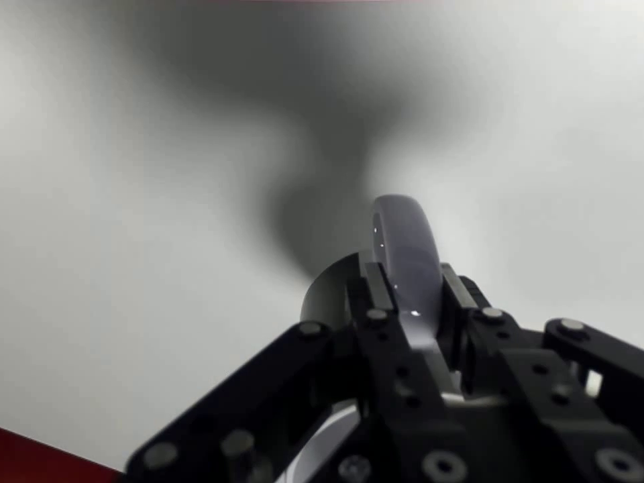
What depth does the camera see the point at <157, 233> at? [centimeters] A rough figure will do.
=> approx. 32 cm
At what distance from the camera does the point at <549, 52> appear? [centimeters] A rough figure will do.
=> approx. 20 cm
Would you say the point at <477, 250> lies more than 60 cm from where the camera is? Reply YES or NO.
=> NO
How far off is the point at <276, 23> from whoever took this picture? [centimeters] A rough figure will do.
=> approx. 22 cm
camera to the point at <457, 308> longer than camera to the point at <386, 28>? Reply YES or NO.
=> NO
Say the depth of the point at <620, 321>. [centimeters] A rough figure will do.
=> approx. 28 cm
